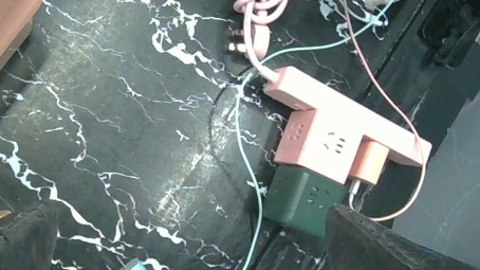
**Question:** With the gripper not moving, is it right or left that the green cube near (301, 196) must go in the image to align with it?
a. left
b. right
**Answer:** a

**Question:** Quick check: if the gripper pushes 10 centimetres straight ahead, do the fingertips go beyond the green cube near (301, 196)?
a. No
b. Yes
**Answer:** a

